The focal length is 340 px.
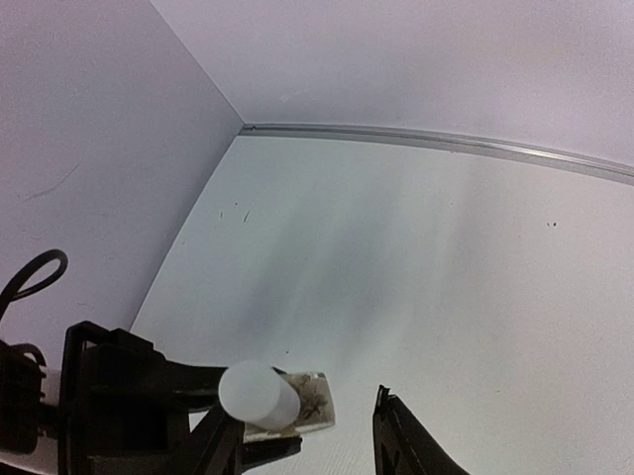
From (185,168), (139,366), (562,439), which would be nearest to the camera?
(139,366)

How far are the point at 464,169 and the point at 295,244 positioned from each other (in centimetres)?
28.6

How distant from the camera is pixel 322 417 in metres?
0.106

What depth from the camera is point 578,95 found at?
334 millimetres

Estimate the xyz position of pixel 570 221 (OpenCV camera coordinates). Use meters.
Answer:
(0.354, -0.023, 0.371)

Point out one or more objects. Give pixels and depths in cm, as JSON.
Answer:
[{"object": "metal strip", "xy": [436, 142], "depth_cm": 52.2}, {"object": "cap", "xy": [260, 397], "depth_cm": 8.2}]

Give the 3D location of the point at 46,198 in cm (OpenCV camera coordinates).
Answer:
(-42.8, -6.5, 43.8)

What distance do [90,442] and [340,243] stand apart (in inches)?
16.99

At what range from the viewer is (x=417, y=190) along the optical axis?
492 millimetres

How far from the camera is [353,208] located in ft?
1.716

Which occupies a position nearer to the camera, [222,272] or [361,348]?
[361,348]

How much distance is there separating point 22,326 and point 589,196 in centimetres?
91.1

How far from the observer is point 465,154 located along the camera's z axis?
0.488 m

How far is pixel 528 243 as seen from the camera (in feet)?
1.265

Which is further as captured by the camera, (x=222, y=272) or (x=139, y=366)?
(x=222, y=272)

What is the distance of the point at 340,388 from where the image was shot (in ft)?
1.316

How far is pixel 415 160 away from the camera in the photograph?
519mm

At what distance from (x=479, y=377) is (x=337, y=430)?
0.184 metres
